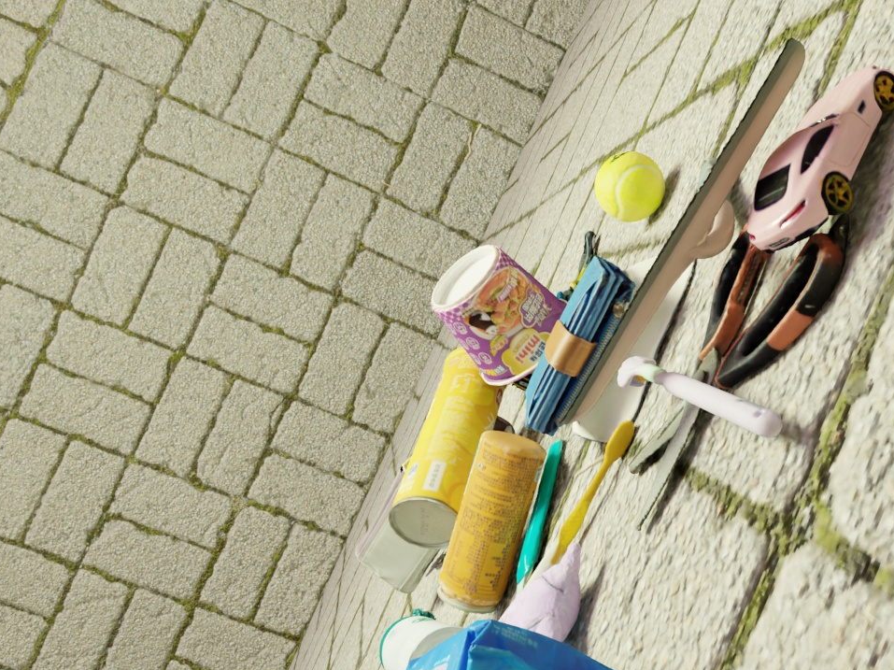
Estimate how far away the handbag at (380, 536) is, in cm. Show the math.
Edges: (499, 416), (397, 590)
Real size across the line of sight ≈ 22.5 cm
Size in the image = √((499 − 397)² + (590 − 416)²) = 202 px
Focal length ≈ 860 px
Depth = focal length × real size ÷ size in the image = 860 × 22.5 ÷ 202 = 95.8 cm
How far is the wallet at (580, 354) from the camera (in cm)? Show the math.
Edges: (617, 266), (529, 429)
Real size across the line of sight ≈ 14.3 cm
Size in the image = √((617 − 529)² + (429 − 266)²) = 185 px
Depth = focal length × real size ÷ size in the image = 860 × 14.3 ÷ 185 = 66.5 cm
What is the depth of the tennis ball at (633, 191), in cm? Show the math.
Edges: (593, 185), (665, 185)
Real size across the line of sight ≈ 6.7 cm
Size in the image = 665 − 593 = 72 px
Depth = focal length × real size ÷ size in the image = 860 × 6.7 ÷ 72 = 80.0 cm
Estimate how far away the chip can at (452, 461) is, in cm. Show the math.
Edges: (476, 366), (409, 542)
Real size across the line of sight ≈ 18.4 cm
Size in the image = √((476 − 409)² + (542 − 366)²) = 188 px
Depth = focal length × real size ÷ size in the image = 860 × 18.4 ÷ 188 = 84.2 cm
